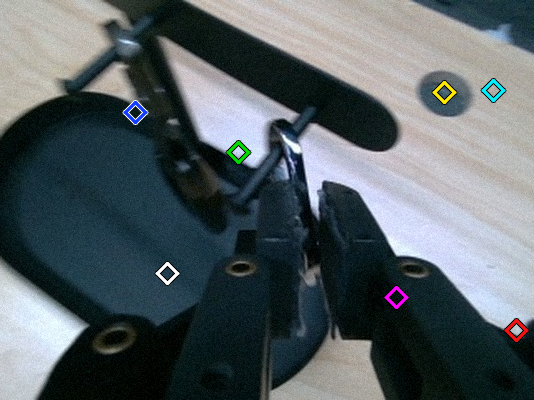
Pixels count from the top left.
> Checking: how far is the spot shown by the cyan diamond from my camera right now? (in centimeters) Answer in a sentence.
Relative to the camera, the spot shown by the cyan diamond sits at a depth of 32.8cm.
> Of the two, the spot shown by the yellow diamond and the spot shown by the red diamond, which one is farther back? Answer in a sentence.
Of the spot shown by the yellow diamond and the spot shown by the red diamond, the more distant from the viewpoint is the spot shown by the yellow diamond.
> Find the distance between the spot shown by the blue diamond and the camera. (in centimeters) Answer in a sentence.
The estimated depth of the spot shown by the blue diamond from the camera is 30.8cm.
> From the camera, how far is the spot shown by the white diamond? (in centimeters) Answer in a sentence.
The scene depth at the spot shown by the white diamond is 28.1cm.
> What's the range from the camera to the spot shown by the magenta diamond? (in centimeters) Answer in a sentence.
From the viewpoint of this photo, the spot shown by the magenta diamond is 6.6cm away.
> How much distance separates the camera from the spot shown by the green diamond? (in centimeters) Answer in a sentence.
The depth of the spot shown by the green diamond is 31.7cm.
